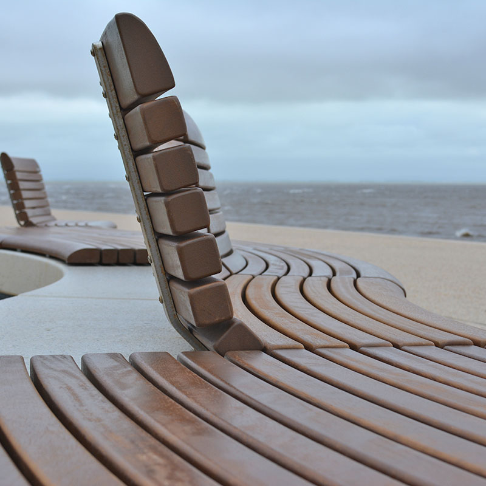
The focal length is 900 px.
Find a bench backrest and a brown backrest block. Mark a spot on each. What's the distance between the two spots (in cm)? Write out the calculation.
Bench backrest: pixel (169, 186), depth ≈ 126.5 cm
Brown backrest block: pixel (135, 61), depth ≈ 124.1 cm
Gap across the image ≈ 17.7 cm
Depth gap = 126.5 - 124.1 = 2.4 cm
Straight-line distance = √(gap across the image² + depth gap²) = √(17.7² + 2.4²) = 17.9 cm
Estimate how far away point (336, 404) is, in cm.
111.5
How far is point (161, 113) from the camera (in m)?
1.25
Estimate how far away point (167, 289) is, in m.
1.40
